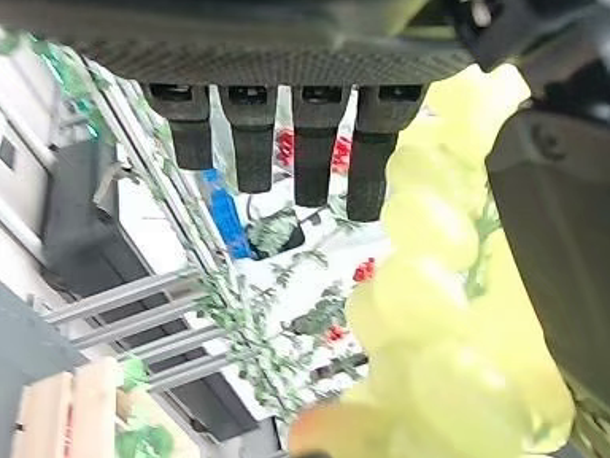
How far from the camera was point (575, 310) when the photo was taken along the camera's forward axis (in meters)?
0.08

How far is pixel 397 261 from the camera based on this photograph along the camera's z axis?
142 millimetres

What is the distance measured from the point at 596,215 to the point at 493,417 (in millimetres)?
70

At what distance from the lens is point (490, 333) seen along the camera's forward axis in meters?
0.12

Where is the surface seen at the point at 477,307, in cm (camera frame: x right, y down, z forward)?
(4.5, 2.1, 12.9)

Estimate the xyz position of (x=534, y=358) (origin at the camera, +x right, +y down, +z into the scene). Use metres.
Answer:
(0.055, 0.031, 0.119)

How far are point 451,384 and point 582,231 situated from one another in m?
0.07

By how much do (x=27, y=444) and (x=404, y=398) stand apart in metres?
0.65

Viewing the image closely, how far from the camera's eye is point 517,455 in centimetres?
11.8

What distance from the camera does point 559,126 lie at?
0.06 meters

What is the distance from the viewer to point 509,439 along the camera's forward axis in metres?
0.12

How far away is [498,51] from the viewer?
6.1 centimetres

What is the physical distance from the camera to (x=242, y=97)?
12.4cm

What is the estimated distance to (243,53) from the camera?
0.217ft

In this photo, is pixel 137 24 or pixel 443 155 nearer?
pixel 137 24

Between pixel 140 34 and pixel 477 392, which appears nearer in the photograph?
pixel 140 34

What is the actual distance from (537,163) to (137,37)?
0.06 m

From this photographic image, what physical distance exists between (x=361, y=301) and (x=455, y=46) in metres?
0.09

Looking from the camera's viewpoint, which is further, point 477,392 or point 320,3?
point 477,392

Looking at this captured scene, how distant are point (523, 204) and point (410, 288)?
0.06 meters

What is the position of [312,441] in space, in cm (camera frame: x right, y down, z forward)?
(0.2, 6.1, 13.7)

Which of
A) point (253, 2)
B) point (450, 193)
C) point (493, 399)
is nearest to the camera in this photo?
point (253, 2)

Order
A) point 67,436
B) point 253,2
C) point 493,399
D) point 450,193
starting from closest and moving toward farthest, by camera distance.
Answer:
point 253,2, point 493,399, point 450,193, point 67,436
